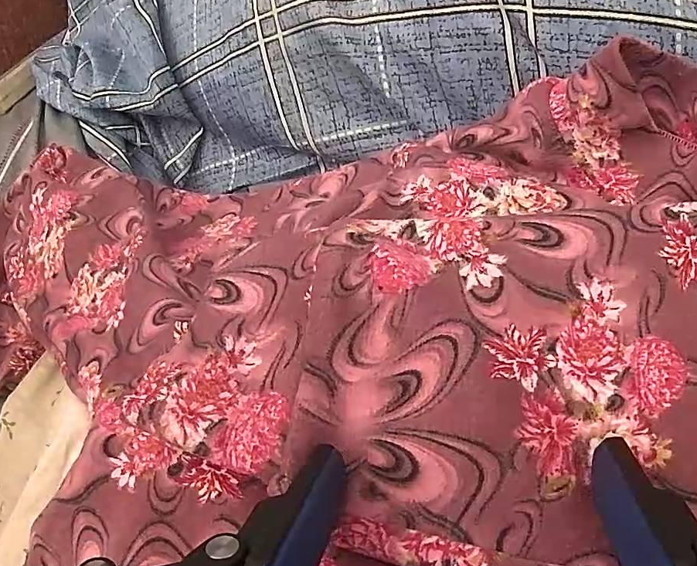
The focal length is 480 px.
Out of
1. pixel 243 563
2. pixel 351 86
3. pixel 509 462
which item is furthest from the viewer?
pixel 351 86

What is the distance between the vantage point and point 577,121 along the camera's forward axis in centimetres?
16.6

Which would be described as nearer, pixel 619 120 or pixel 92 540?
pixel 92 540

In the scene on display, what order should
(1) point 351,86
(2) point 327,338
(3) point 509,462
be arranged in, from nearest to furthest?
(3) point 509,462, (2) point 327,338, (1) point 351,86

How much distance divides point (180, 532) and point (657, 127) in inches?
8.92

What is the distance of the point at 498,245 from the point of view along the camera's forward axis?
0.482ft

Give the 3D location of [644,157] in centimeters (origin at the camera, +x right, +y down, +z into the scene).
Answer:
(11.3, -5.3, 15.6)

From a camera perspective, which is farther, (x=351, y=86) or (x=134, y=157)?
(x=134, y=157)

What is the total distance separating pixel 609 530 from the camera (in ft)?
0.257

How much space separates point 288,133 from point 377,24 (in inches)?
3.50

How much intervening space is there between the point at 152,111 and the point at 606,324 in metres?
0.351

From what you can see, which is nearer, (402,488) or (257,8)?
(402,488)

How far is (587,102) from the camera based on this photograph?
163mm

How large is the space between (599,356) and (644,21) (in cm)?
16.1

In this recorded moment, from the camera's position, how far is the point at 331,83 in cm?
26.0

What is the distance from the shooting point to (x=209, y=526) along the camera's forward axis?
117 millimetres

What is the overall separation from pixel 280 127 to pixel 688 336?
0.256 metres

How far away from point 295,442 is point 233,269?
8.6 cm

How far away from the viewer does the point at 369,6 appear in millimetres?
228

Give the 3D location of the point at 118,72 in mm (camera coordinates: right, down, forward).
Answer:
(-196, -170, 329)

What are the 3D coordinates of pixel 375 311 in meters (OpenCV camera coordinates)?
(0.008, 0.009, 0.147)

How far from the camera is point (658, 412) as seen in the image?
9.7cm

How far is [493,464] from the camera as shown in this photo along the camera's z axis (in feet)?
0.350
